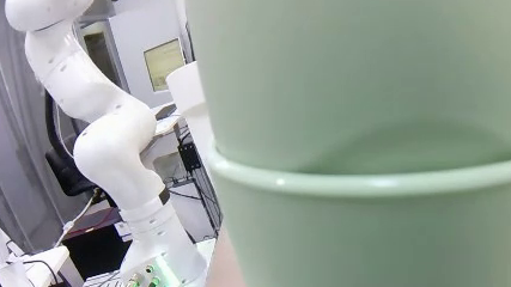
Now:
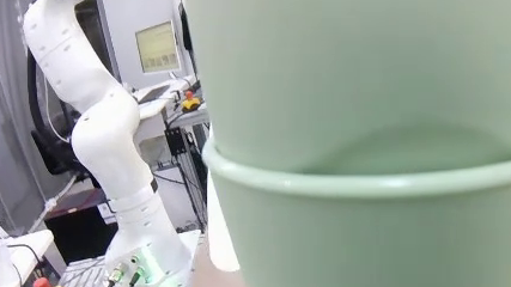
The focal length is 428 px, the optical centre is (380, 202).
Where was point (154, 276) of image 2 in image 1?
[171, 286]
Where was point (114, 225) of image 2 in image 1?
[130, 240]
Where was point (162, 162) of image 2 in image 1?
[177, 178]
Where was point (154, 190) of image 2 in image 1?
[164, 201]
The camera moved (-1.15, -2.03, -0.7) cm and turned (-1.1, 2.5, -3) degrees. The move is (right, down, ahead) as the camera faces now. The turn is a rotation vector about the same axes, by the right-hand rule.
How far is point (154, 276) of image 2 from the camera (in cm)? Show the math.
Same point in image 1: (171, 286)
Lens distortion: too large to triangulate
Depth: about 82.5 cm
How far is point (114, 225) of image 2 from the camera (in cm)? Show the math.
Same point in image 1: (130, 240)
Lens distortion: too large to triangulate
Depth: about 197.9 cm
